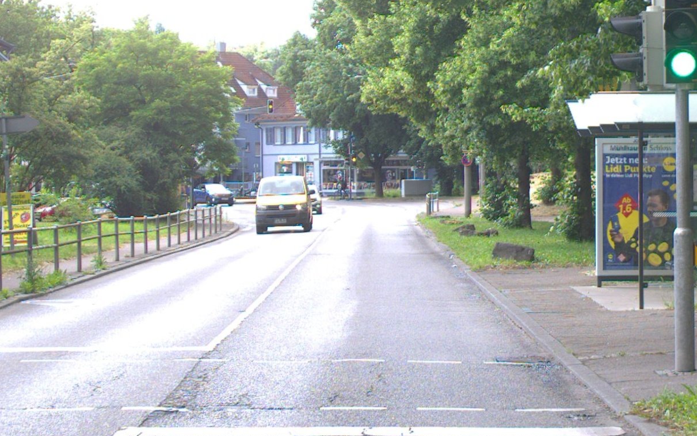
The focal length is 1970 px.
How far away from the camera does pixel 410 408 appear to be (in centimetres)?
1457

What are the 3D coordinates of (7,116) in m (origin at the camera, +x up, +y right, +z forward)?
(2.22, -7.45, 43.35)

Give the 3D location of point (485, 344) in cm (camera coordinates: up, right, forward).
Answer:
(-135, 147, 2119)

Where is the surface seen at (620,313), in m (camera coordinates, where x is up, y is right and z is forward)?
(-1.17, 3.37, 24.34)

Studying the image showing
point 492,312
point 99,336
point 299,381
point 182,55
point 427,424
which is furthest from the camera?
point 182,55

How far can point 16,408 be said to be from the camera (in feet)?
48.1

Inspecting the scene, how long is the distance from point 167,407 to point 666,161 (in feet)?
51.0

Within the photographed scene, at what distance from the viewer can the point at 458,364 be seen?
18227mm

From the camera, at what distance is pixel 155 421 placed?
13701 mm

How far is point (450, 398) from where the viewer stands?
15307 mm

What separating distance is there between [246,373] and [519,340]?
528 cm

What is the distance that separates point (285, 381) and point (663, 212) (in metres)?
13.2

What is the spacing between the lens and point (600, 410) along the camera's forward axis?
14401mm

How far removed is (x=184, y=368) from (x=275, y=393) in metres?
2.33

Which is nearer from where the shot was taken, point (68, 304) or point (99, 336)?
point (99, 336)

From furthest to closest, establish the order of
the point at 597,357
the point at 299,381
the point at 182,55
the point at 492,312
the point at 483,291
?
1. the point at 182,55
2. the point at 483,291
3. the point at 492,312
4. the point at 597,357
5. the point at 299,381

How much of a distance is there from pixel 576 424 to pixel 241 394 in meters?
3.08

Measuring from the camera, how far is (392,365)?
59.0 ft

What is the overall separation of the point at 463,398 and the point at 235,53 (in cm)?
6102

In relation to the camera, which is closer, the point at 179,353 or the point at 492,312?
the point at 179,353

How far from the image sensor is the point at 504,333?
2271 cm

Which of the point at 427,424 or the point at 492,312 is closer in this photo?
the point at 427,424

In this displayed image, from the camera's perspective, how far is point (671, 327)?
21.8 metres
